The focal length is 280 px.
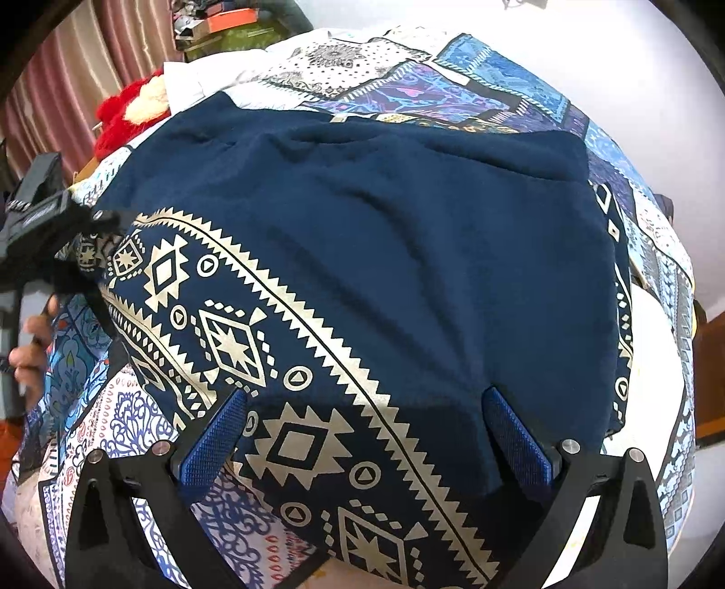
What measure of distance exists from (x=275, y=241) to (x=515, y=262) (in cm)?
11.3

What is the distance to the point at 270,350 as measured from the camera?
0.11m

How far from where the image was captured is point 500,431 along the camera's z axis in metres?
0.08

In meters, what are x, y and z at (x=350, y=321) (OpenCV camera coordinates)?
(-0.006, 0.006, 0.111)

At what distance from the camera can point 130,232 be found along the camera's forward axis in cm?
13.0

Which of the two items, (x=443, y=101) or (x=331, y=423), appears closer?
(x=331, y=423)

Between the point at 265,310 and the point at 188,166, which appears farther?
the point at 188,166

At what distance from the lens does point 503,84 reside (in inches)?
13.15

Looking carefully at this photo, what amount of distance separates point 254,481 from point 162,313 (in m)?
0.09

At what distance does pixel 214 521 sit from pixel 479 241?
0.582 ft

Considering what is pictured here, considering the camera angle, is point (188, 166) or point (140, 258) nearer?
point (140, 258)

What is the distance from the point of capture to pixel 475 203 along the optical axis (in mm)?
123

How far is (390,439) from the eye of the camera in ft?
0.30

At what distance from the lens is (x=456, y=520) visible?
0.07m

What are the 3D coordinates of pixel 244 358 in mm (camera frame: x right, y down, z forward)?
(-50, 22, 107)

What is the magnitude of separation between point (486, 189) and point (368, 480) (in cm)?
14.3

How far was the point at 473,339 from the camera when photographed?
10.4cm

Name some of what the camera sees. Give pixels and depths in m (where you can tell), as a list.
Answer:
- navy garment [385, 253]: 0.123 m
- patchwork bedspread [408, 81]: 0.336 m
- striped curtain [81, 68]
- red plush toy [132, 108]
